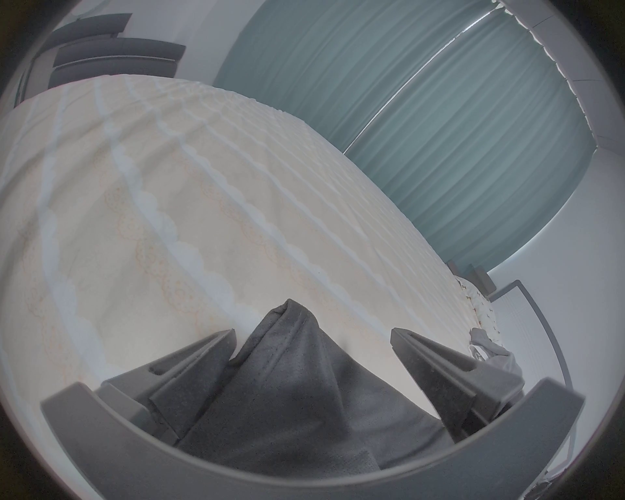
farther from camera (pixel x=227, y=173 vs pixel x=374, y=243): pixel x=374, y=243
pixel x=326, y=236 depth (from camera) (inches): 8.3
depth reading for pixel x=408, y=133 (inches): 38.4
